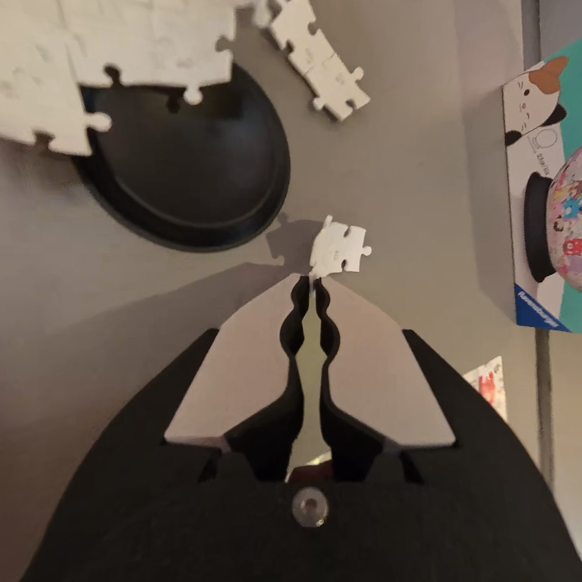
Work out whether pixel column 337, row 420 or pixel column 76, row 209 is the more distant one. Reply in plain English. Of pixel column 337, row 420 and pixel column 76, row 209, the more remote from the camera is pixel column 76, row 209.
Give the depth of pixel column 96, row 342 relative to the camera. Report lengths in inches. Reply in plain English. The range from the camera to pixel column 96, row 342 is 5 inches.
how far away is pixel column 96, row 342 from pixel column 94, row 11
Report lengths in inches. Reply in plain English. The direct distance between pixel column 94, row 11 and pixel column 96, row 342 works out to 5 inches.
Estimate the distance between the camera and pixel column 192, row 183. Report lengths in inches. Reply in plain English. In camera coordinates, pixel column 192, row 183 has a depth of 5 inches.
